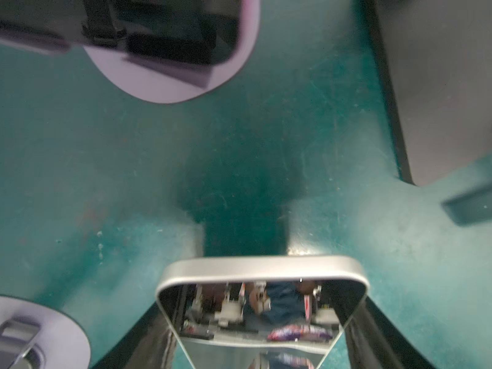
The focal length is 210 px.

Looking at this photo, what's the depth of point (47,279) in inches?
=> I'd estimate 5.1 inches.
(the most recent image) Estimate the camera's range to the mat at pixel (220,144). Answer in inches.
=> 4.5 inches from the camera.
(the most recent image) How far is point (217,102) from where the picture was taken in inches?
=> I'd estimate 4.3 inches.
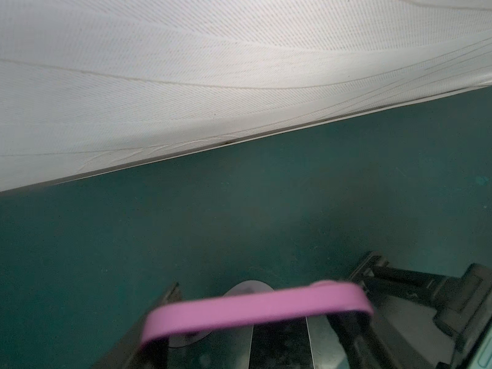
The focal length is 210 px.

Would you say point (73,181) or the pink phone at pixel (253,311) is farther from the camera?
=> That would be point (73,181).
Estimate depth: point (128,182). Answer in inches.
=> 10.4 inches or so.
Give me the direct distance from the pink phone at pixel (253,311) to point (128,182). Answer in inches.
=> They're about 10.1 inches apart.
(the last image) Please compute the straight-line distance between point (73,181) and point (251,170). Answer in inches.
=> It's about 8.6 inches.
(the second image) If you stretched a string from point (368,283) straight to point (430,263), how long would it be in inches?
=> Looks like 4.2 inches.
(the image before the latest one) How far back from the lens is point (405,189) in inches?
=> Approximately 5.1 inches.
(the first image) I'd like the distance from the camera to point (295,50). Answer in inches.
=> 4.1 inches.
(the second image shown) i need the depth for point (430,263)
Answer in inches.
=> That's 9.1 inches.
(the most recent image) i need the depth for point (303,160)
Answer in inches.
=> 11.0 inches.
